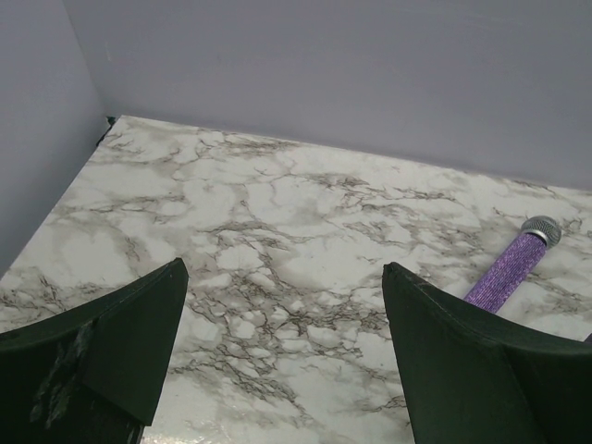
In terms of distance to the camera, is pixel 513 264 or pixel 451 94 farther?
pixel 451 94

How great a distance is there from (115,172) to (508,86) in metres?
0.593

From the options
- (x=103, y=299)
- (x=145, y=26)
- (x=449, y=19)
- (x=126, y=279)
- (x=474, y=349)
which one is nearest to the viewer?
(x=474, y=349)

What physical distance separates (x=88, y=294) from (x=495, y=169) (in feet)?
2.138

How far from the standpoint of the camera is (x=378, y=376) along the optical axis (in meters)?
0.397

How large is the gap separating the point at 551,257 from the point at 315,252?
0.352 meters

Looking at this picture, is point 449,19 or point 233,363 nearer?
point 233,363

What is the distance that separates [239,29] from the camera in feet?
1.664

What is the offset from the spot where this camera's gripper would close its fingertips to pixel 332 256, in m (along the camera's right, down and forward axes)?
(0.052, 0.022, 0.339)

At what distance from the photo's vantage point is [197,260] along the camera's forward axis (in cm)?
46.3

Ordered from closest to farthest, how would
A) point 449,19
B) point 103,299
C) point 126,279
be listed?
1. point 103,299
2. point 126,279
3. point 449,19

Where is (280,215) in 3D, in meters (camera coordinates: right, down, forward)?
(-0.026, -0.016, 0.525)

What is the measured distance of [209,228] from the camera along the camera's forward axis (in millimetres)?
497

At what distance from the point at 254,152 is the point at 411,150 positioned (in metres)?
0.268

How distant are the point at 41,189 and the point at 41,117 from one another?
100mm

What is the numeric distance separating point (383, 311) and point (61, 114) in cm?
53.8

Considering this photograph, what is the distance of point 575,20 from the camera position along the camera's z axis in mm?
448

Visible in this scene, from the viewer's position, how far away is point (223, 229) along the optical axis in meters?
0.497

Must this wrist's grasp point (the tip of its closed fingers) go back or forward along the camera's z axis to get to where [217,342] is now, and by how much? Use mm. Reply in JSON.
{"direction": "forward", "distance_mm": 251}

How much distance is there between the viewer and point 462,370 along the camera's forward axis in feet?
0.255

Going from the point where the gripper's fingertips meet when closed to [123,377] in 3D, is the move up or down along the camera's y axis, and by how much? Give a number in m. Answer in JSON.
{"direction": "down", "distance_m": 0.022}

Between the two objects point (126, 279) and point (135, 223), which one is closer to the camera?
point (126, 279)

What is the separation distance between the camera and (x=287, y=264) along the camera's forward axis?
474mm

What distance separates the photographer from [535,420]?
5.8 cm

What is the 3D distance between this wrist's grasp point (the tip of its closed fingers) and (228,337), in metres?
0.286

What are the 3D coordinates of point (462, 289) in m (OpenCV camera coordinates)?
(0.217, 0.083, 0.478)

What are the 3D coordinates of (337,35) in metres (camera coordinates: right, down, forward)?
(0.053, -0.263, 0.497)
